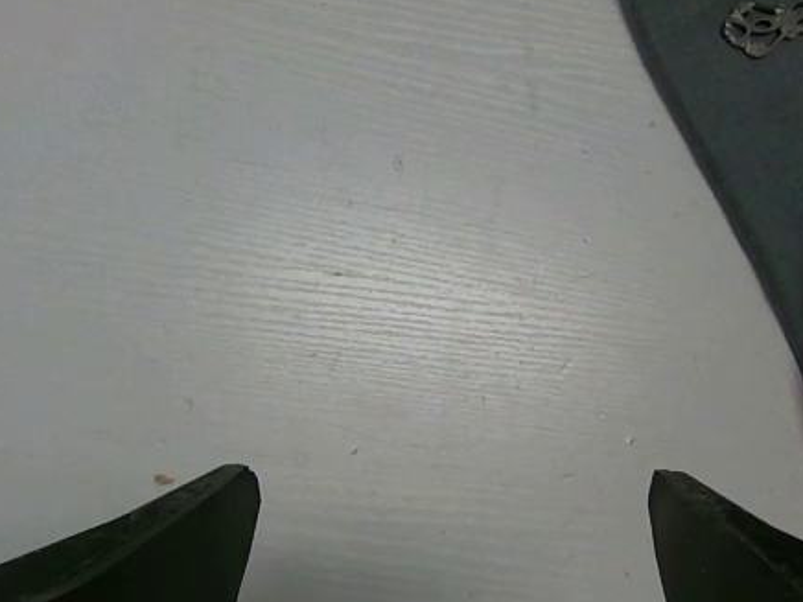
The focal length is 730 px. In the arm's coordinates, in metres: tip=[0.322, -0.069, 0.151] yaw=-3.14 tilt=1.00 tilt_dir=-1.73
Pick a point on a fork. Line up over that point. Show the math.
Fork: at (757, 28)
Going straight down, the gripper lands at: (380, 477)
Error right in the image ≈ 0.162 m
Error up in the image ≈ 0.200 m
Image right, in the arm's axes = (cos(yaw), sin(yaw)) = (cos(-3.14), sin(-3.14)) = (-1.000, -0.002)
Image up, in the arm's axes = (-sin(yaw), cos(yaw)) = (0.002, -1.000)
Move = error right * image right + error up * image up = 0.162 * (-1.000, -0.002) + 0.200 * (0.002, -1.000) = (-0.162, -0.200) m
Target = tip + move = (0.322, -0.069) + (-0.162, -0.200) = (0.160, -0.269) m
Distance to move = sqrt((-0.162)^2 + (-0.200)^2) = 0.257 m
Already lined up (within 0.02 m)? 0.257 >= 0.02, so no
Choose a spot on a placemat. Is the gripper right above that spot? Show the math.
Placemat: at (798, 129)
Going straight down, the gripper lands at: (380, 477)
Error right in the image ≈ 0.182 m
Error up in the image ≈ 0.156 m
Image right, in the arm's axes = (cos(yaw), sin(yaw)) = (cos(-3.14), sin(-3.14)) = (-1.000, -0.002)
Image up, in the arm's axes = (-sin(yaw), cos(yaw)) = (0.002, -1.000)
Move = error right * image right + error up * image up = 0.182 * (-1.000, -0.002) + 0.156 * (0.002, -1.000) = (-0.182, -0.156) m
Target = tip + move = (0.322, -0.069) + (-0.182, -0.156) = (0.140, -0.225) m
Distance to move = sqrt((-0.182)^2 + (-0.156)^2) = 0.240 m
Lined up (within 0.02 m)? 0.240 >= 0.02, so no
